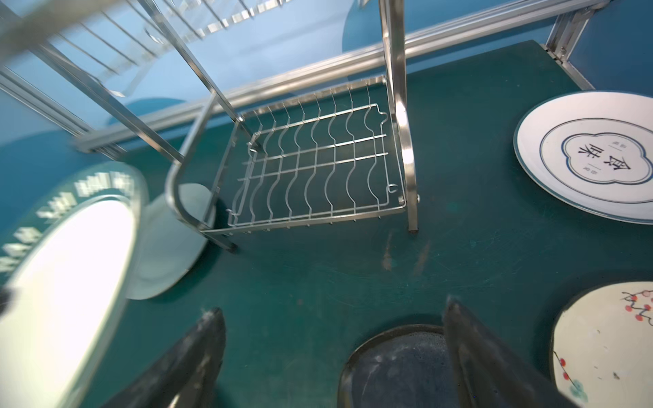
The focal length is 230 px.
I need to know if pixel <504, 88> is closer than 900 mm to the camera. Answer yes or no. yes
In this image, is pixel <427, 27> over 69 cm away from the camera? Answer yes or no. no
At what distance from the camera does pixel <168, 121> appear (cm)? It's roughly 58.8 cm from the lens.
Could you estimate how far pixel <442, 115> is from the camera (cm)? Roughly 42.4 cm.
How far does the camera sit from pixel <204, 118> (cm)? Roughly 38.2 cm.
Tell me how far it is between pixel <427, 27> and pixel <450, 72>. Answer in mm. About 96 mm.
